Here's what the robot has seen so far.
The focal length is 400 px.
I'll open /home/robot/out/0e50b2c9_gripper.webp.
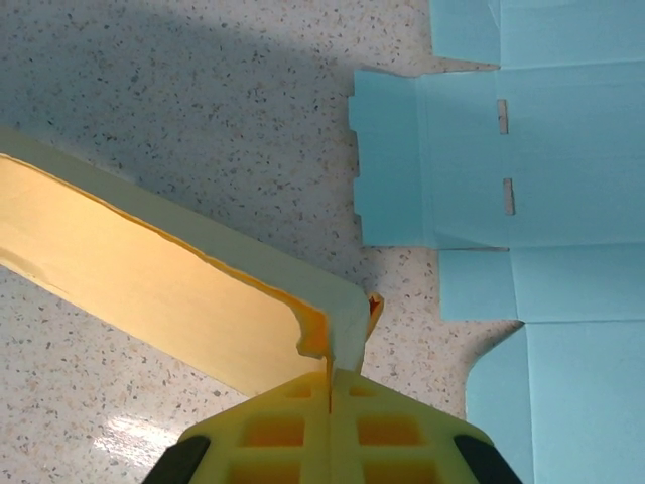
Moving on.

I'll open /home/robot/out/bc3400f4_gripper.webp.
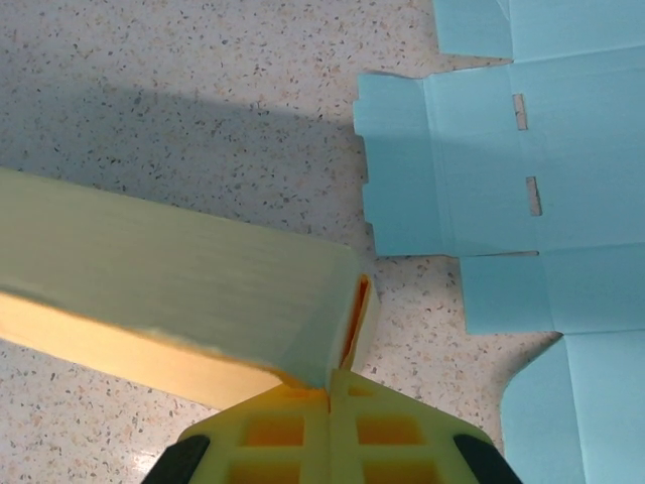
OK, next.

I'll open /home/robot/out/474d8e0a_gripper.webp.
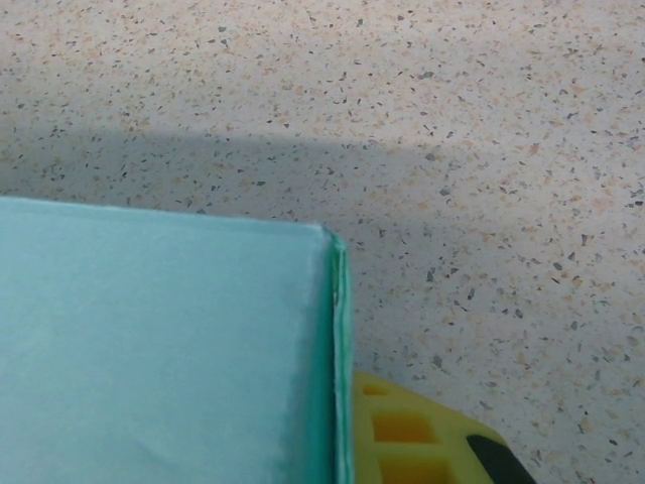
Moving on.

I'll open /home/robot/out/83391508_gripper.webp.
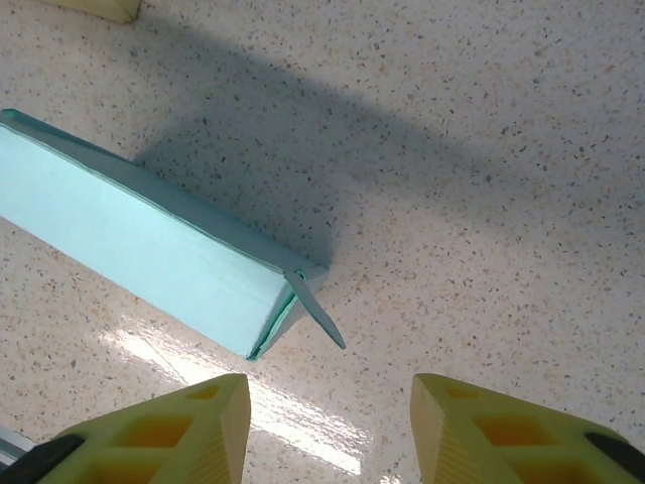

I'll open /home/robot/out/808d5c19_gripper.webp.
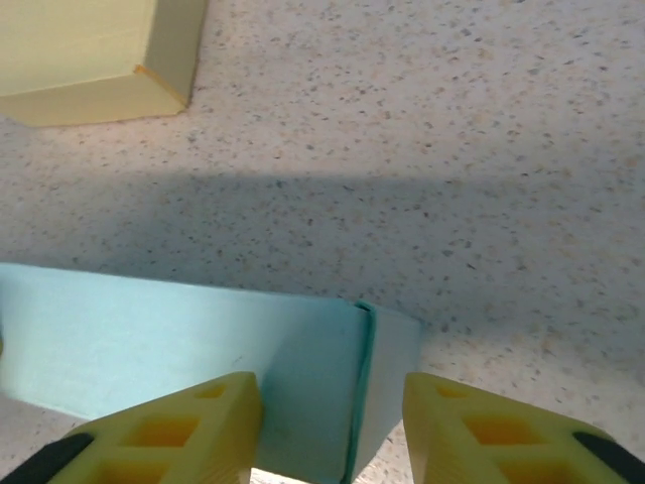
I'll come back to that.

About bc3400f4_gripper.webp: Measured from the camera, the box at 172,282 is 109 millimeters away.
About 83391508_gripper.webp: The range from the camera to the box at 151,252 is 161 millimeters.
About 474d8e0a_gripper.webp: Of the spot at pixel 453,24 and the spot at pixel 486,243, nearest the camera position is the spot at pixel 486,243.
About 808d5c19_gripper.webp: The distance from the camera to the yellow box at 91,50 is 229 millimeters.
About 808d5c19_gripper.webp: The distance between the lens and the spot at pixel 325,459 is 89 millimeters.
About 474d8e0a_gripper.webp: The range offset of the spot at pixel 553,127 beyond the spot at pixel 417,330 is 23 millimeters.
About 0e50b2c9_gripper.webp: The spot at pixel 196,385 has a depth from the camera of 219 millimeters.
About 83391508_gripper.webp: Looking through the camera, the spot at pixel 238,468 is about 85 millimeters away.
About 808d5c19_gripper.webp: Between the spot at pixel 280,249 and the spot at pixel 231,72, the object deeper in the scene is the spot at pixel 231,72.
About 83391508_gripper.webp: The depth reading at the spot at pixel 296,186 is 260 millimeters.
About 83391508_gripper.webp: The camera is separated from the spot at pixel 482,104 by 248 millimeters.
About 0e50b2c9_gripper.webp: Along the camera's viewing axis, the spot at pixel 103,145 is 235 millimeters out.
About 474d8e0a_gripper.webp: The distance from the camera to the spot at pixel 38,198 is 180 millimeters.
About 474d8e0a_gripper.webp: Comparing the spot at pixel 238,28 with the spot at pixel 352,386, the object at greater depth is the spot at pixel 238,28.
